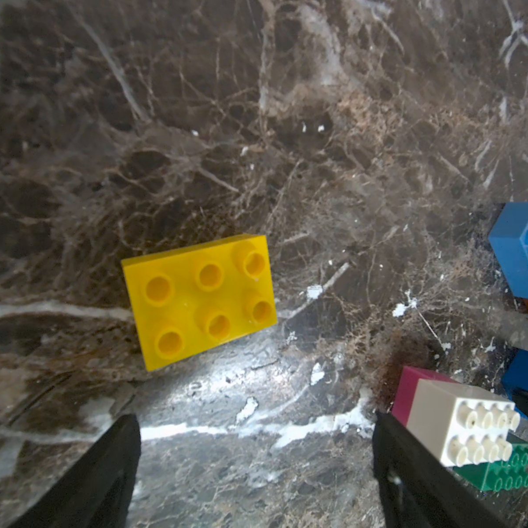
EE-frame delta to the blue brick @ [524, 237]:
Right 17 cm, up 2 cm, forward 11 cm
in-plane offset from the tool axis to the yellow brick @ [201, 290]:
Left 2 cm, up 4 cm
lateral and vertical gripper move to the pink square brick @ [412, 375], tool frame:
Right 9 cm, down 4 cm
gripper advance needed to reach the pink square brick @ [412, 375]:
6 cm
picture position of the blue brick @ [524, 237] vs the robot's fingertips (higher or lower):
Higher
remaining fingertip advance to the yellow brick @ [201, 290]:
2 cm
